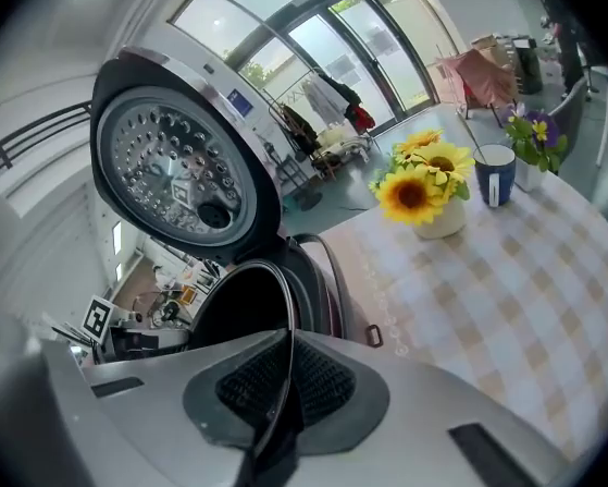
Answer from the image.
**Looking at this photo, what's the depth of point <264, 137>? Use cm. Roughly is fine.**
247 cm

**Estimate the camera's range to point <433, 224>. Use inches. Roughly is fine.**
10 in

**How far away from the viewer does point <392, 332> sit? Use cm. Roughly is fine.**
21 cm

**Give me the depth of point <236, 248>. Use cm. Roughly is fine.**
23 cm

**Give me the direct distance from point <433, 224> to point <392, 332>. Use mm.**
190 mm

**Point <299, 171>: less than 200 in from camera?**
yep

